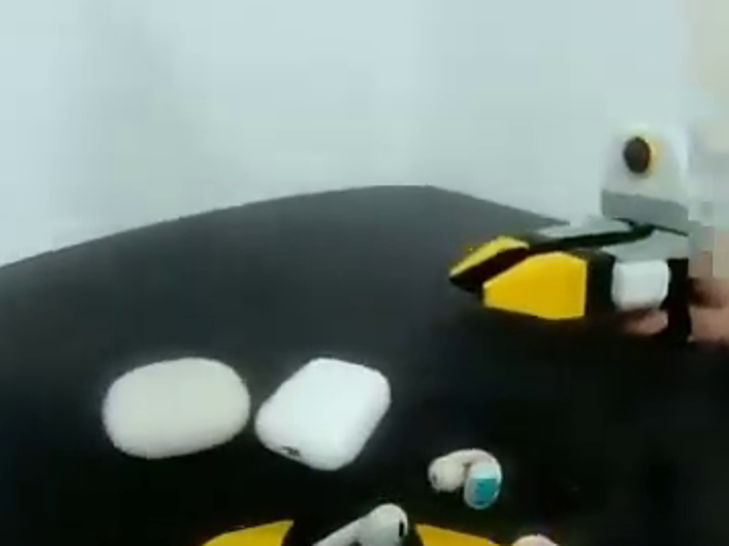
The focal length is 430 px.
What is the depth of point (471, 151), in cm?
73.2
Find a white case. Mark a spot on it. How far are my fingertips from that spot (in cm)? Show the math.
Where the fingertips would meet: at (349, 494), depth ≈ 12.4 cm
White case: at (322, 416), depth ≈ 16.6 cm
Forward = object depth - fingertip depth = 16.6 - 12.4 = 4.2 cm
Right of the fingertips ≈ -1.1 cm
Down from the fingertips ≈ -1.6 cm
Total distance = √(forward² + right² + down²) = √(4.2² + (-1.1)² + (-1.6)²) = 4.6 cm
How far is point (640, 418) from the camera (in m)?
0.19
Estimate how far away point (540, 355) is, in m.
0.25
